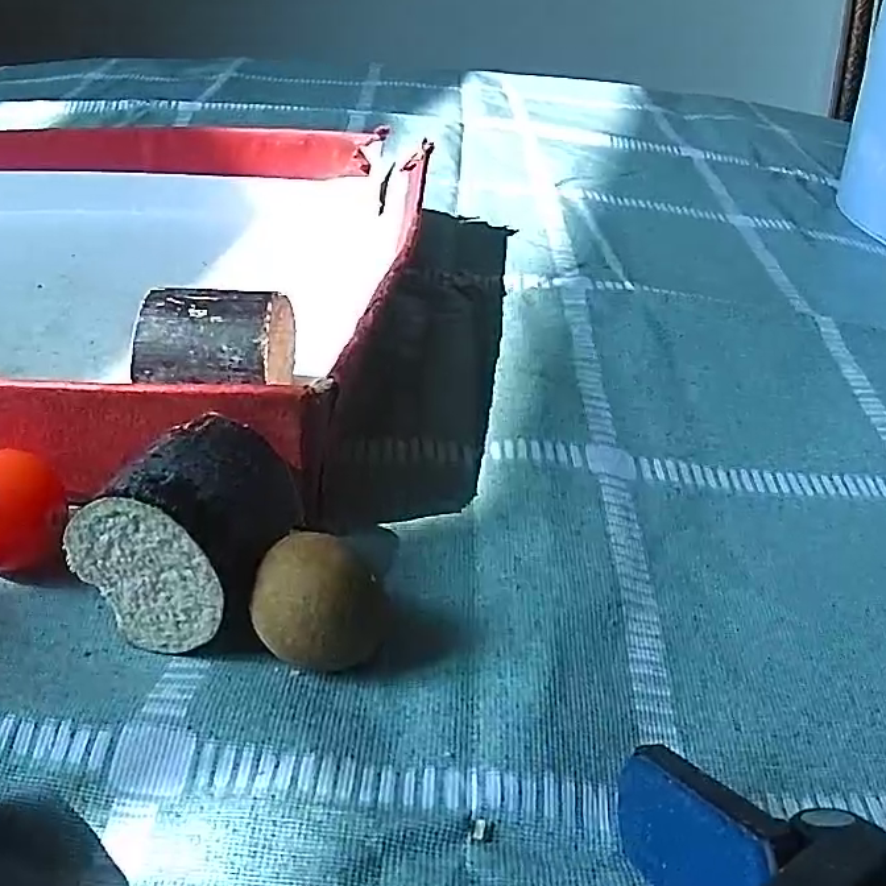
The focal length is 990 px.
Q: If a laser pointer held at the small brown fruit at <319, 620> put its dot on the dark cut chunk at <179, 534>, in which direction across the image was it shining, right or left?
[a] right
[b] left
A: b
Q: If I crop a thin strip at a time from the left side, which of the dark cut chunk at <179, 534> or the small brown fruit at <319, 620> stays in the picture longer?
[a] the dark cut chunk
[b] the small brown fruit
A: b
